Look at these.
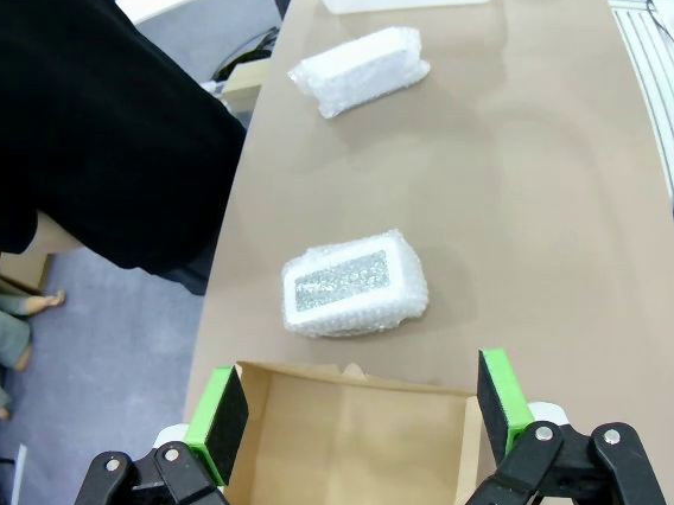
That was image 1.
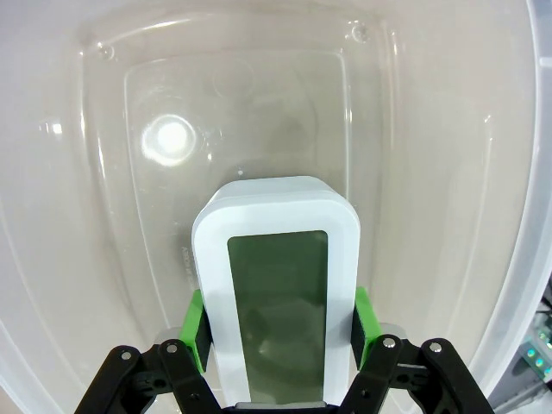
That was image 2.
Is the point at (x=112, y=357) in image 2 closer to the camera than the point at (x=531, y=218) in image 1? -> Yes.
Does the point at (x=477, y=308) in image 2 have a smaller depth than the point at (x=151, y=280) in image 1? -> Yes.
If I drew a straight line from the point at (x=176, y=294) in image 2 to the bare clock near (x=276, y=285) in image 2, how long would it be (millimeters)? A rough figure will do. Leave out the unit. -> 94
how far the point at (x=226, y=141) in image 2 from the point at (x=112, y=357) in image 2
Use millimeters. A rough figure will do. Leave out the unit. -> 111
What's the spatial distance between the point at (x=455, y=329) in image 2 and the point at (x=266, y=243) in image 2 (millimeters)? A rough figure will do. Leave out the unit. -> 207
